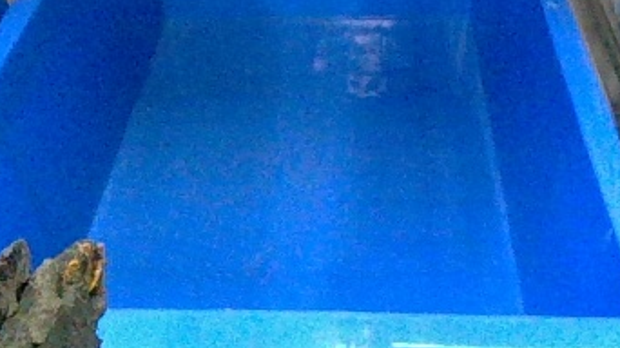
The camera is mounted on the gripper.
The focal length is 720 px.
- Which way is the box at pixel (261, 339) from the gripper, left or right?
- The answer is left.
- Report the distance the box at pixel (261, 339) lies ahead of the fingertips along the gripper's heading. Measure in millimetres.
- Looks like 120 mm.
